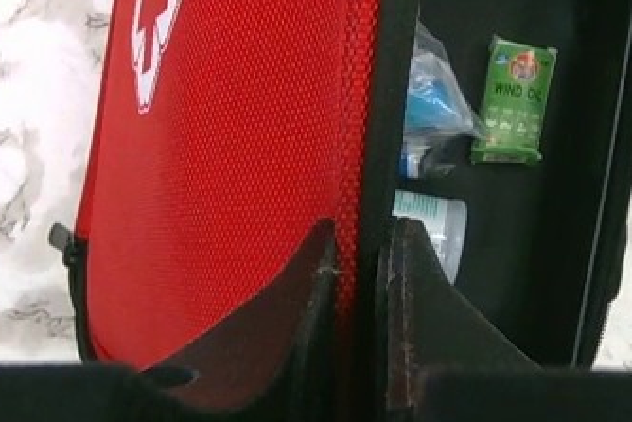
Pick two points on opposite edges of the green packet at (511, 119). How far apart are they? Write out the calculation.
Real size ≈ 6.0 cm
Opposite edges: (504, 161), (525, 46)
Apparent size = sqrt((525 - 504)^2 + (161 - 46)^2) = 117 px
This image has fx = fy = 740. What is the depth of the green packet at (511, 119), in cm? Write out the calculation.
Depth = focal length * real size / apparent size = 740 * 6.0 / 117 = 37.9 cm
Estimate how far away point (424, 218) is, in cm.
35.8
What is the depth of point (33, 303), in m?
0.392
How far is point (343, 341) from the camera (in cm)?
8.9
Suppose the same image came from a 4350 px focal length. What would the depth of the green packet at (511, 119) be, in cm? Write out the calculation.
Depth = focal length * real size / apparent size = 4350 * 6.0 / 117 = 223.1 cm
